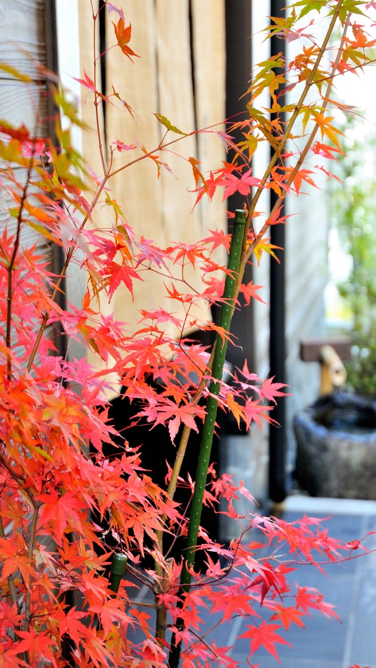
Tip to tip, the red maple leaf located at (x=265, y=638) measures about 6 cm.
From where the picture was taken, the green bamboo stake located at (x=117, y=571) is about 122 cm away.
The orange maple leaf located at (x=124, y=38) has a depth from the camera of 116 cm.
